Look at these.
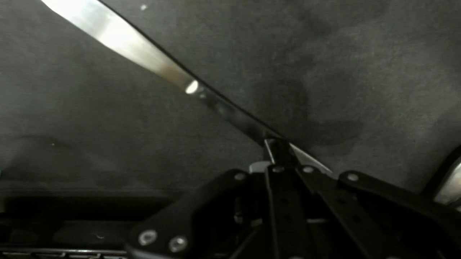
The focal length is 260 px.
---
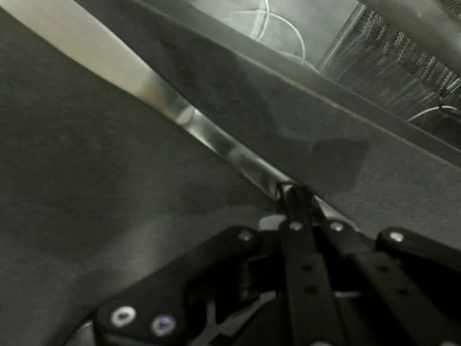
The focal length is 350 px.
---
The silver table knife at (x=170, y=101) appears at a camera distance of 14 centimeters.
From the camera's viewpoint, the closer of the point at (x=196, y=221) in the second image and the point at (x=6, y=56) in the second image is the point at (x=6, y=56) in the second image.
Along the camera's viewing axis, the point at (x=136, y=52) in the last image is 13 centimeters out.
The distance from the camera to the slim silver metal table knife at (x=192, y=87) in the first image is 15 centimeters.
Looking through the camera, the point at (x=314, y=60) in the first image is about 13 centimeters away.
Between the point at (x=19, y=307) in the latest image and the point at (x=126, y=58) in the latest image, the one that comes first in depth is the point at (x=126, y=58) in the latest image.
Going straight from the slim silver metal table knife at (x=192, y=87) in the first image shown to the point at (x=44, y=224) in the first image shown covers 18 centimeters.
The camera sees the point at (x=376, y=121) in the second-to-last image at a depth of 16 centimeters.
